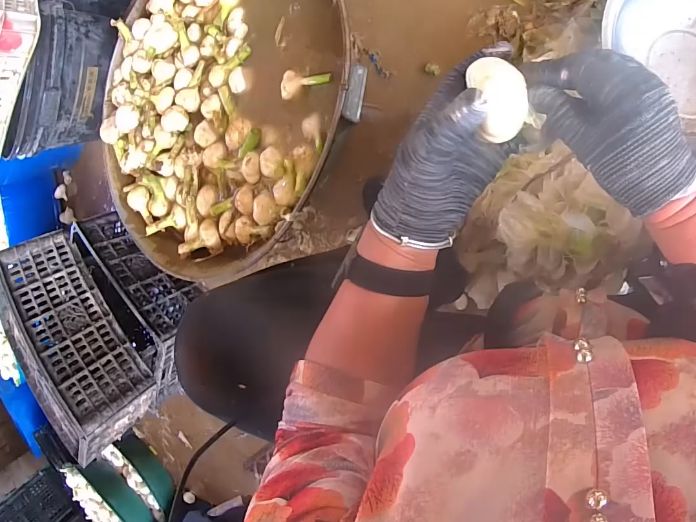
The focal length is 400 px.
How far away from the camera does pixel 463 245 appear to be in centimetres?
63.1

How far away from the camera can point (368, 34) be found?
0.636 metres

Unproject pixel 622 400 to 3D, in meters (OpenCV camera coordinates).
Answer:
(0.136, 0.076, 0.161)

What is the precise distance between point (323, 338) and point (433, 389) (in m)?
0.115

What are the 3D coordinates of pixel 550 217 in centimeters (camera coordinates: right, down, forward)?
(25.1, -5.4, 44.9)

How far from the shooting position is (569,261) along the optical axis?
0.448 m

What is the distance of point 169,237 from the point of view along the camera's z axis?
779mm

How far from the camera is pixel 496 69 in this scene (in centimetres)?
22.7

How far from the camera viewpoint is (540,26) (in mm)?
494

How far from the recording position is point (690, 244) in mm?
183

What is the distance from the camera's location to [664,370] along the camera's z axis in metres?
0.162

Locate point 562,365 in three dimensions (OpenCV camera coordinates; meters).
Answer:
(0.120, 0.062, 0.199)

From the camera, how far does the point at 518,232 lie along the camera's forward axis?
0.470 meters
